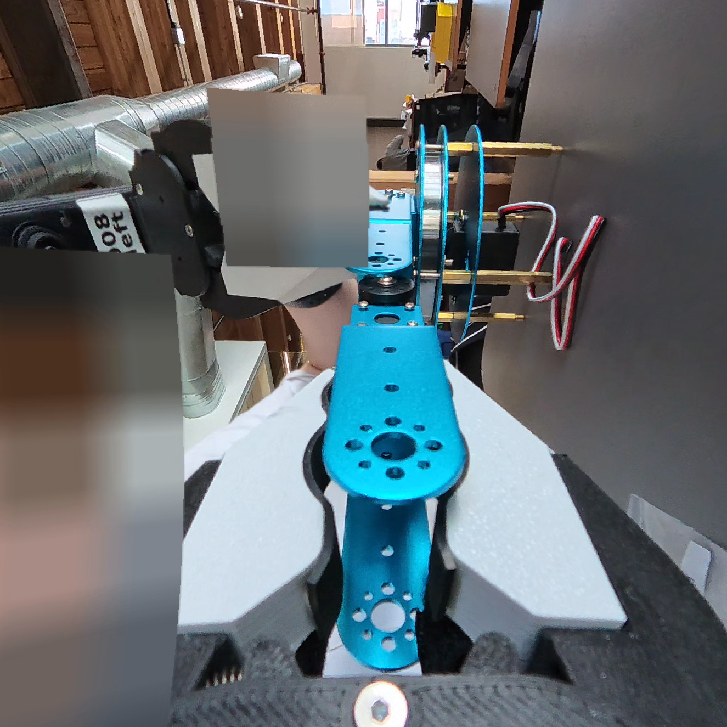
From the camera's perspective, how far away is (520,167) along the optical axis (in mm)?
332

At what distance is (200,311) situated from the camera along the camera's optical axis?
312.7cm

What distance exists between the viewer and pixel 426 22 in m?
3.549

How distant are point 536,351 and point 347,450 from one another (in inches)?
8.38

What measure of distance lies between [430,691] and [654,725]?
0.088 feet

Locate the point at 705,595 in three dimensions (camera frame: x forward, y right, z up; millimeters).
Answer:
(105, 90, -61)

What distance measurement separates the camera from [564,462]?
0.088m

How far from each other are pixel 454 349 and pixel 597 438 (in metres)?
0.905

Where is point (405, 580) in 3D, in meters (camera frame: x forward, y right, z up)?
(0.099, 0.010, -0.051)

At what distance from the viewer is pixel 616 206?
0.177m

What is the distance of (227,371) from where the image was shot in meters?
3.968

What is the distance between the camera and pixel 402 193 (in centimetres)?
24.5

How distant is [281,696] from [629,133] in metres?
0.206

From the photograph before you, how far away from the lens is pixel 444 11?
10.893 feet

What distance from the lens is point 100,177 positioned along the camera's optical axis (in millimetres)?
2587

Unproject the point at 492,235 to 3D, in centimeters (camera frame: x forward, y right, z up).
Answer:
(26.5, 7.7, 7.4)
